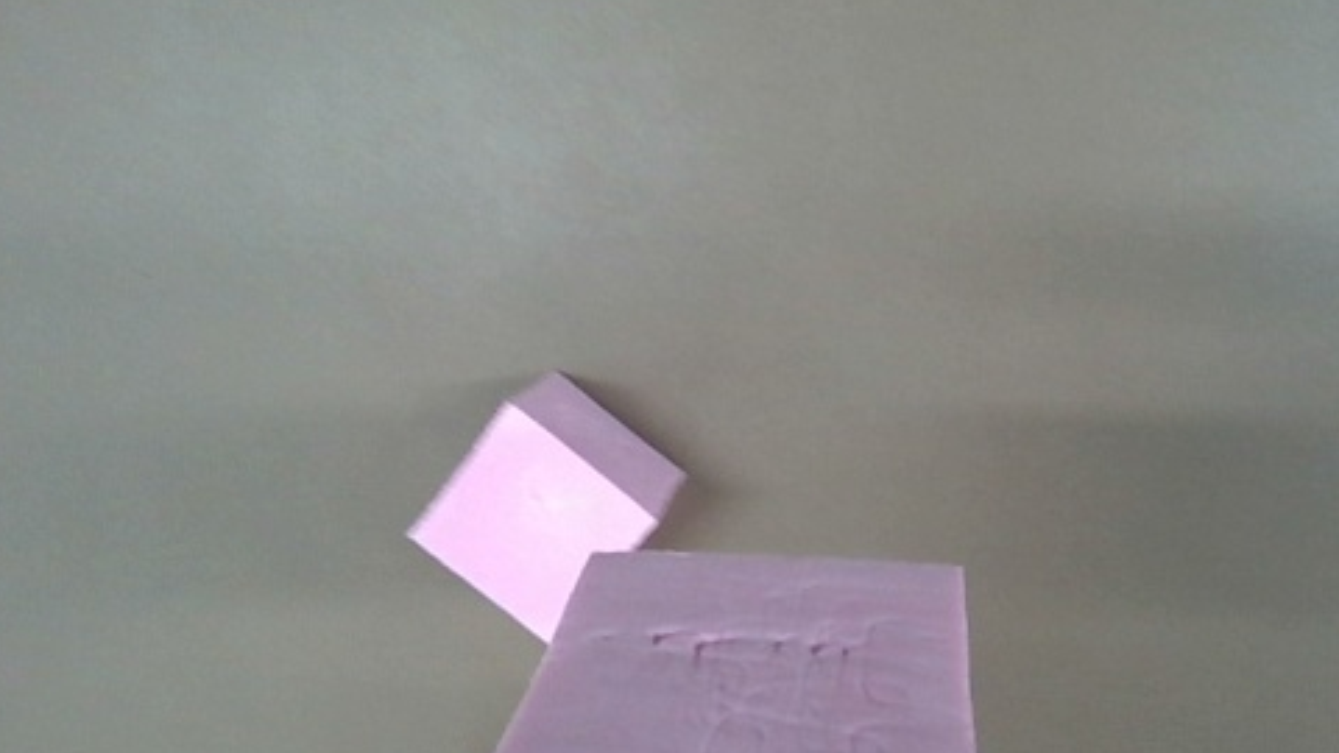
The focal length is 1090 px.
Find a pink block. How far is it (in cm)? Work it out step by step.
Pixel: (559, 486)
Edges: (480, 590), (614, 422)
Span in pixels = √((614 − 480)² + (590 − 422)²) = 215 px
Physical span ≈ 7.6 cm
Depth = focal length × physical span ÷ span in pixels = 1090 × 7.6 ÷ 215 = 38.5 cm
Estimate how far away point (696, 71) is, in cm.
38.3
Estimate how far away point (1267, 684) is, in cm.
42.5
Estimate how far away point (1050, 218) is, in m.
0.389
